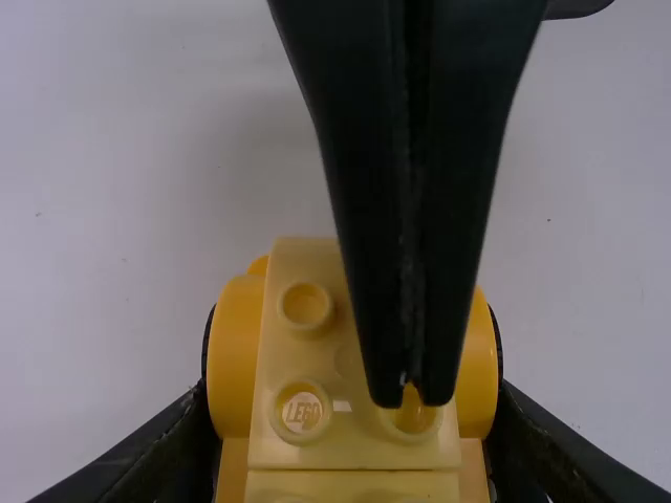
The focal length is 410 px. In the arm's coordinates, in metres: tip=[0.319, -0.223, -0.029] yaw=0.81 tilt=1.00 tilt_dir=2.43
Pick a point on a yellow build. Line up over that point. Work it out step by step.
Yellow build: at (299, 423)
Going straight down, the gripper lands at: (346, 403)
Error right in the image ≈ -0.005 m
Error up in the image ≈ -0.009 m
Image right, in the arm's axes = (cos(yaw), sin(yaw)) = (cos(0.81), sin(0.81)) = (0.689, 0.724)
Image up, in the arm's axes = (-sin(yaw), cos(yaw)) = (-0.724, 0.689)
Move = error right × image right + error up × image up = -0.005 × (0.689, 0.724) + (-0.009) × (-0.724, 0.689) = (0.003, -0.010) m
New position = tip + move = (0.319, -0.223) + (0.003, -0.010) = (0.322, -0.233) m
Distance to move = √(0.003² + (-0.010)²) = 0.010 m
Already lined up (within 0.02 m)? 0.010 < 0.02, so yes
